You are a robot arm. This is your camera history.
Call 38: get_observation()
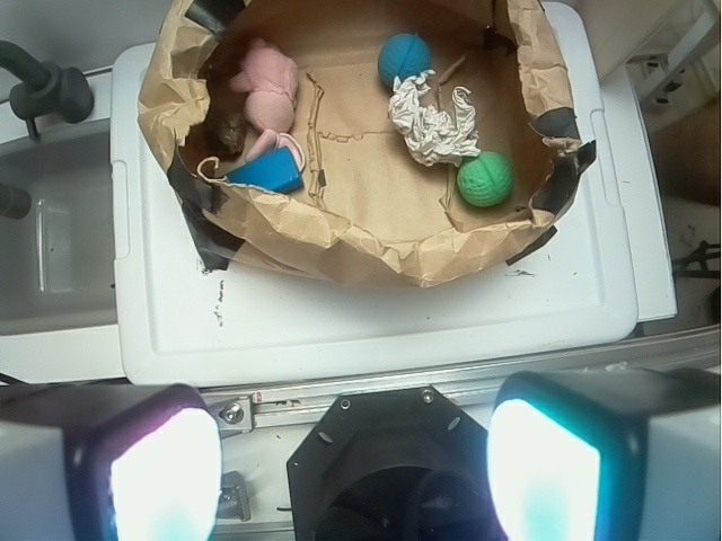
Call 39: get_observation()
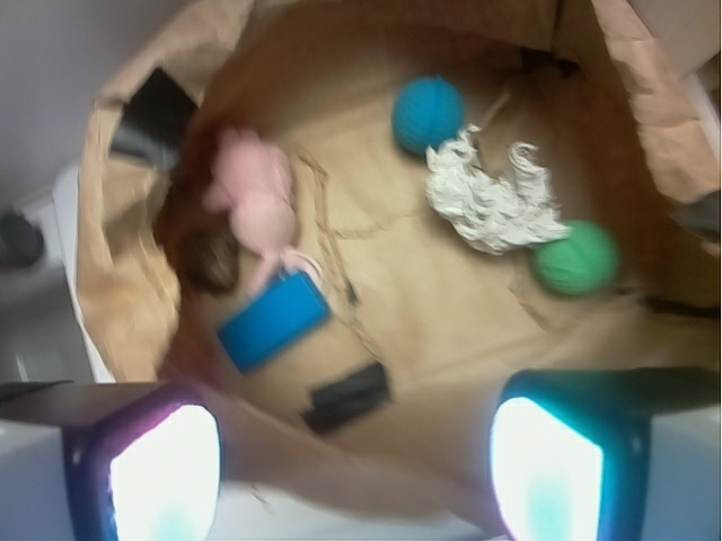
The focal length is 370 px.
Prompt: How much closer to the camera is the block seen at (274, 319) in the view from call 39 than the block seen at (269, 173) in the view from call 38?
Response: 6.6 centimeters

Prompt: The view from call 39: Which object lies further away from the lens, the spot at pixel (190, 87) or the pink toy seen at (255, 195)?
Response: The pink toy seen at (255, 195)

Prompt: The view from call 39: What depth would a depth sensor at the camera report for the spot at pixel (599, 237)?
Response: Approx. 17.1 centimeters

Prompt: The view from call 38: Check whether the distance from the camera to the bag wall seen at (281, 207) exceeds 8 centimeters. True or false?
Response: True

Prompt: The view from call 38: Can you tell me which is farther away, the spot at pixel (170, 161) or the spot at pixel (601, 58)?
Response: The spot at pixel (601, 58)

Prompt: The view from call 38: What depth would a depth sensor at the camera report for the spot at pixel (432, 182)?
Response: Approx. 27.5 centimeters

